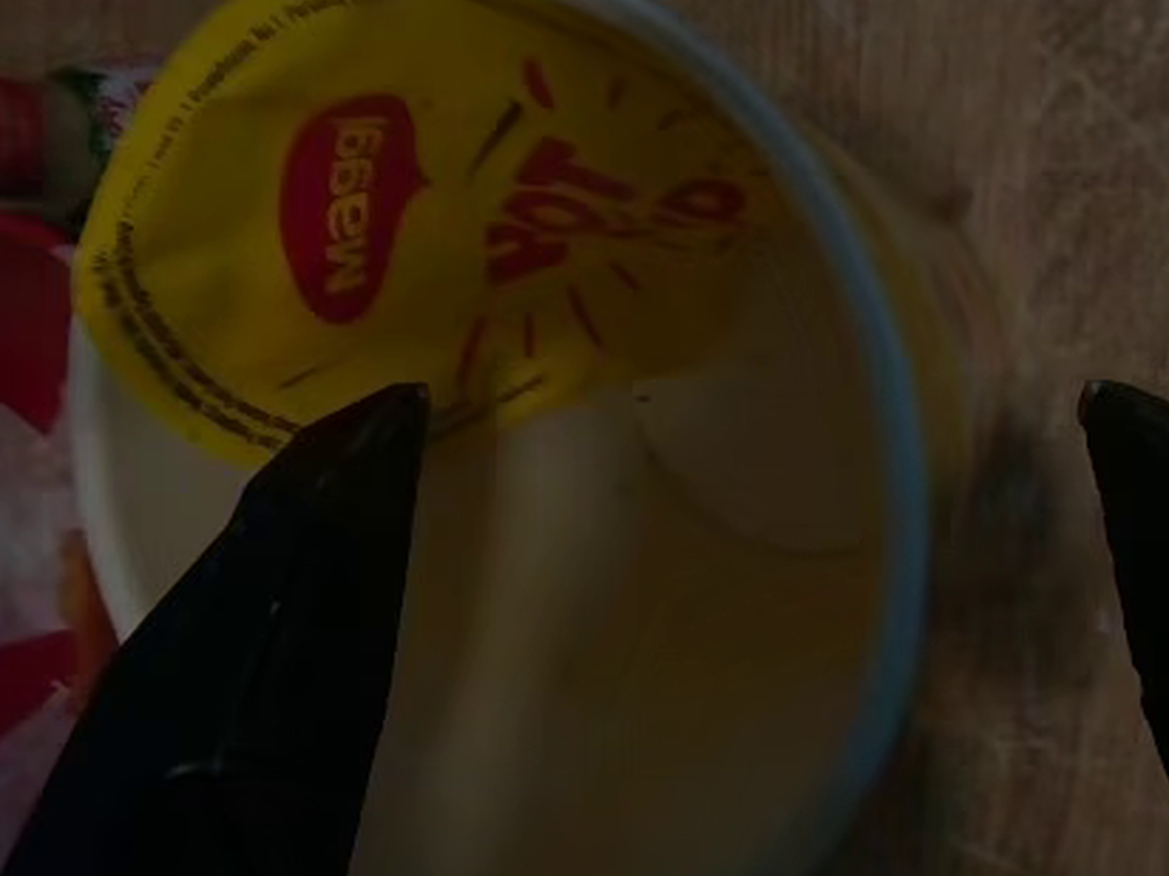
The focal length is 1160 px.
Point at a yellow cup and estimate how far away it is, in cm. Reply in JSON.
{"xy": [540, 455], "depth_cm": 18.8}
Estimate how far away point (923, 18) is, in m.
0.187
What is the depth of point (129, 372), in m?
0.123
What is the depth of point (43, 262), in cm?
19.3
